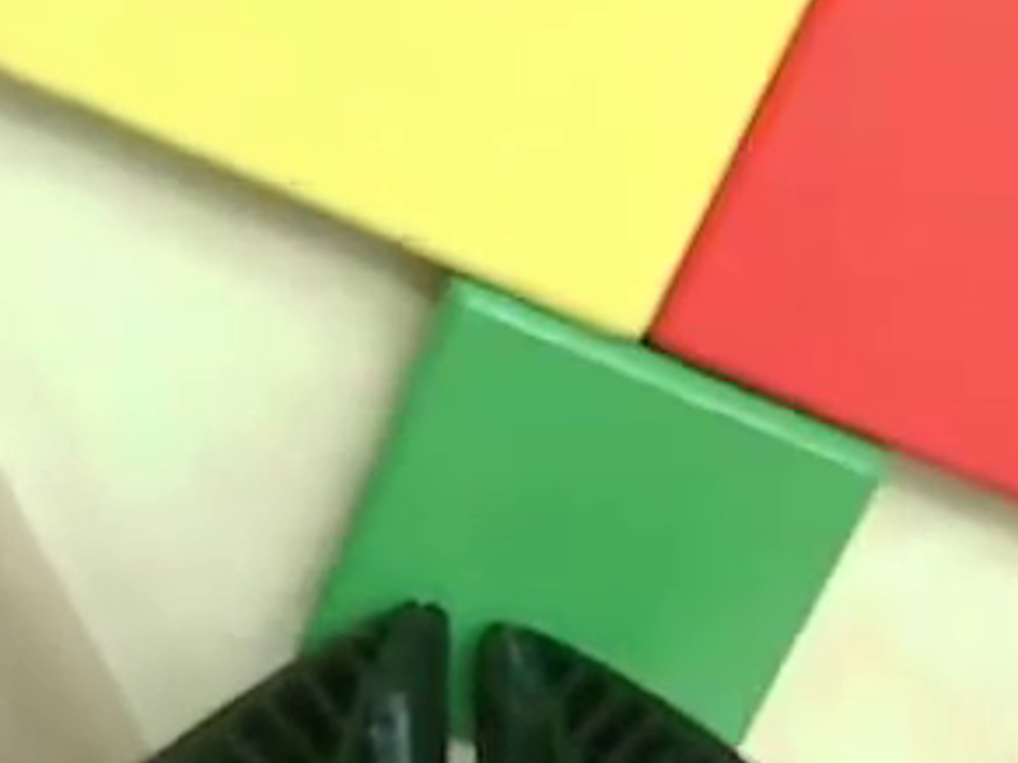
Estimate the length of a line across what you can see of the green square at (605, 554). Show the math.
Physical size ≈ 3.5 cm
Edge pixels: (381, 460), (797, 635)
Size in pixels = √((797 - 381)² + (635 - 460)²) = 451 px
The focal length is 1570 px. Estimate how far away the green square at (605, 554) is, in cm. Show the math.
Depth = focal length × physical size / size in pixels = 1570 × 3.5 / 451 = 12.2 cm
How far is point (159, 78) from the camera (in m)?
0.107
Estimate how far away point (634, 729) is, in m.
0.107
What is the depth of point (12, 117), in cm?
11.5
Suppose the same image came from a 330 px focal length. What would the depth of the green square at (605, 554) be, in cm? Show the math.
Depth = focal length × physical size / size in pixels = 330 × 3.5 / 451 = 2.6 cm
